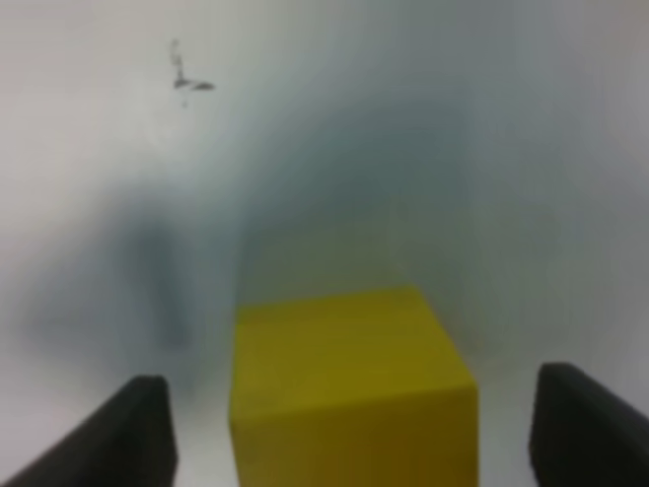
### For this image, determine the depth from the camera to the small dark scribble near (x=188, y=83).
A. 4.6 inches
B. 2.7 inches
A.

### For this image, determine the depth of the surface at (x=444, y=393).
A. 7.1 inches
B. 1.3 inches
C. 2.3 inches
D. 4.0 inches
D.

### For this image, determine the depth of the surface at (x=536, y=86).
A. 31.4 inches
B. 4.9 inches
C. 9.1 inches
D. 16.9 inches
B.

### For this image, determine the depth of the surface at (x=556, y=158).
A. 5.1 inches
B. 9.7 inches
A.

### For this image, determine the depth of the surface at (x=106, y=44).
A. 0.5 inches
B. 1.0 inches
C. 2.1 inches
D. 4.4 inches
D.

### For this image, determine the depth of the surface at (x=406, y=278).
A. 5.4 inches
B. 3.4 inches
A.

